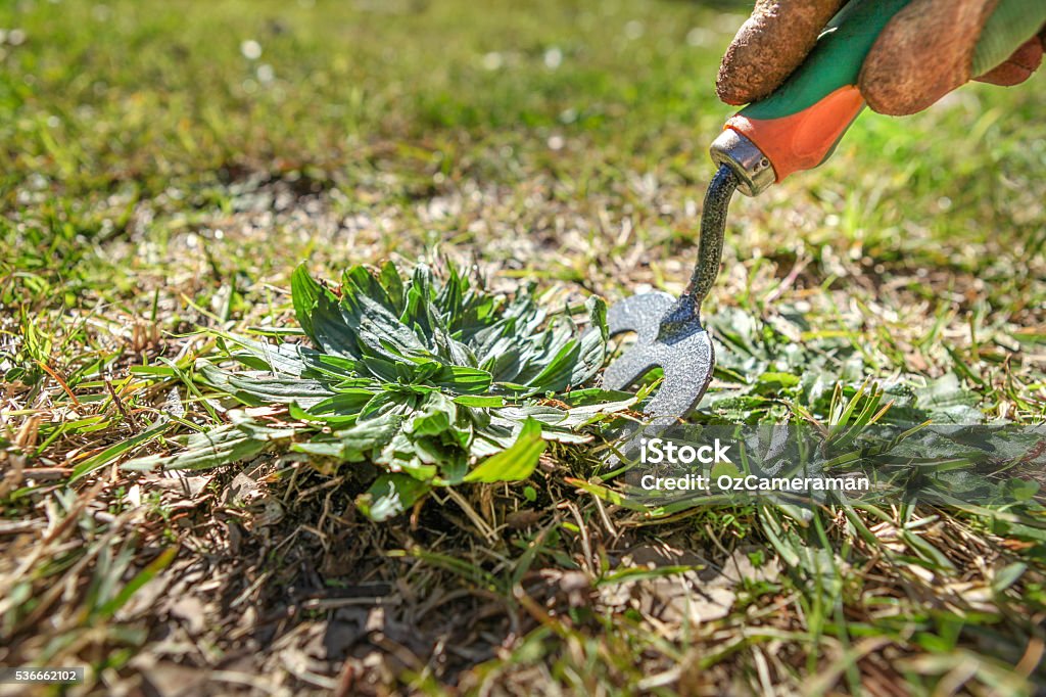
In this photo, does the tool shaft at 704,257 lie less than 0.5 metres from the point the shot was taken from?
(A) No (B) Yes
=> (B) Yes
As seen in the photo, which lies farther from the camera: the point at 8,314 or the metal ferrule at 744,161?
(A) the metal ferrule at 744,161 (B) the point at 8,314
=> (B) the point at 8,314
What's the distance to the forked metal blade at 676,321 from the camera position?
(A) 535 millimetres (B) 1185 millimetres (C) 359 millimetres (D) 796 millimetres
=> (C) 359 millimetres
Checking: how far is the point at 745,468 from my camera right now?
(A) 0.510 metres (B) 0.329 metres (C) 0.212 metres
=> (B) 0.329 metres
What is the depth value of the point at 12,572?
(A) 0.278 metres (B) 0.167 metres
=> (A) 0.278 metres
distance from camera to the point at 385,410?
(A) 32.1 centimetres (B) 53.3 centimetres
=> (A) 32.1 centimetres
